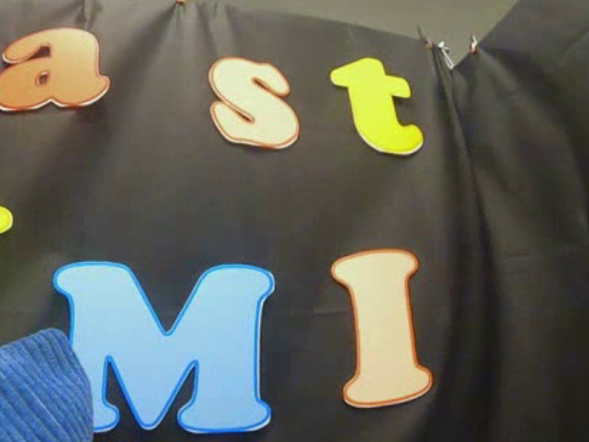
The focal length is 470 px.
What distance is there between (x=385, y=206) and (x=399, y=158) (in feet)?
0.452

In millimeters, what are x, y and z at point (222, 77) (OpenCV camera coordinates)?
(-120, -310, 852)

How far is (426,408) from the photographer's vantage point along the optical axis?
741 millimetres

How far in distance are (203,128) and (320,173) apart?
230 millimetres

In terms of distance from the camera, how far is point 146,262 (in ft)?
2.146

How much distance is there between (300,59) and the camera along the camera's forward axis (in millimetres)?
957

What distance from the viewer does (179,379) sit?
618 mm

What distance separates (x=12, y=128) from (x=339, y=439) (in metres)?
0.801

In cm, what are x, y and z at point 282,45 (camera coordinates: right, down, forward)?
(0.8, -42.6, 95.7)

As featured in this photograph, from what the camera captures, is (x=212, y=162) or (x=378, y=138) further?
(x=378, y=138)

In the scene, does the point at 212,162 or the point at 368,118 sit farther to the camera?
the point at 368,118

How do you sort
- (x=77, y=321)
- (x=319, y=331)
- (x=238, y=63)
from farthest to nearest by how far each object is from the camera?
(x=238, y=63)
(x=319, y=331)
(x=77, y=321)

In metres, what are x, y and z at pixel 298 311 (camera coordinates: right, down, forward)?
(0.012, 0.157, 0.723)

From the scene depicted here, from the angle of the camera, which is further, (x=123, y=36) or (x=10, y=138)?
(x=123, y=36)

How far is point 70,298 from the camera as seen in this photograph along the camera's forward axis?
0.585 metres

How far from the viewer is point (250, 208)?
75.8 cm

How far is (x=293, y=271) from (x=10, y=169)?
0.494 m

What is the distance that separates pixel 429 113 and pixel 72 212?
813 millimetres

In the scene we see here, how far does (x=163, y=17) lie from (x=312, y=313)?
28.30 inches

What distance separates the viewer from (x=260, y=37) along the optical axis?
0.944 metres

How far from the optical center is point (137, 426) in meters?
0.573

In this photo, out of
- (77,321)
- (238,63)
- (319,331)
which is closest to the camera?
(77,321)

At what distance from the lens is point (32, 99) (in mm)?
676
